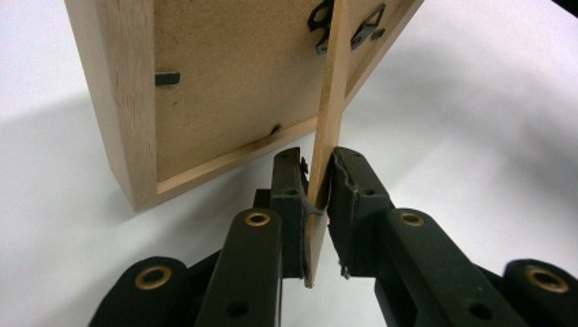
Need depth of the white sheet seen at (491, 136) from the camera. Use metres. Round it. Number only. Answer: 0.21
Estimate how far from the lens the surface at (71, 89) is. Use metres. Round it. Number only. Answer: 0.15
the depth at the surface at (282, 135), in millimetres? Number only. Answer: 162
